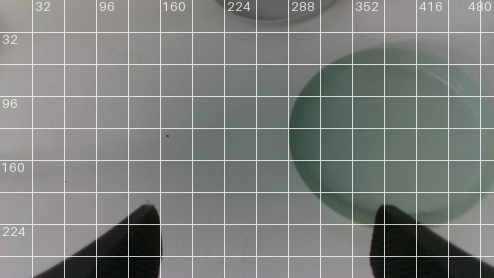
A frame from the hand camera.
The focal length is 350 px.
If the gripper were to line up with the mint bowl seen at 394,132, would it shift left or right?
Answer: right
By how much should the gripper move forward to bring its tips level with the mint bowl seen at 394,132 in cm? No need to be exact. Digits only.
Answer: 22
